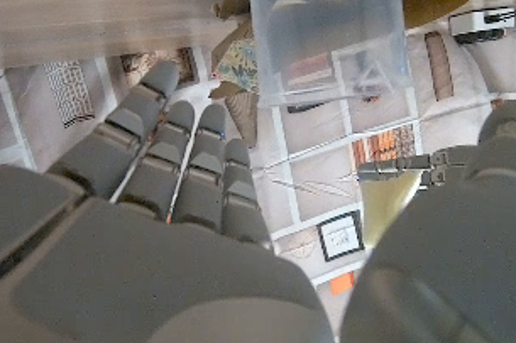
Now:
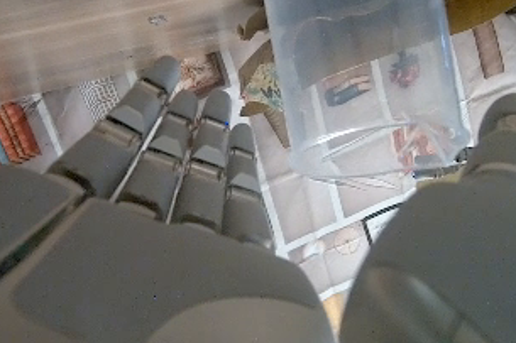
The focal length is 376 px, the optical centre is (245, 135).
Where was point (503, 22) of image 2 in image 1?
[455, 50]
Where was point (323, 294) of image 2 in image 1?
hidden
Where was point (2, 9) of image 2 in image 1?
out of view
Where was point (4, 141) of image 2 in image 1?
out of view
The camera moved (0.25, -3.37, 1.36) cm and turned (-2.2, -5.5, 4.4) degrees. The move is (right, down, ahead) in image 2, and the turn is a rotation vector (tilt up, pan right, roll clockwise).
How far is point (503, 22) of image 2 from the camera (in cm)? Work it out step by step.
Same point in image 1: (455, 50)
Lens distortion: small, but non-square pixels can throw off triangulation
Estimated depth ≈ 89.3 cm
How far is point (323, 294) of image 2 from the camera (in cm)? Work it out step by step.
Same point in image 1: hidden, so can't triangulate
Estimated depth ≈ 88.8 cm
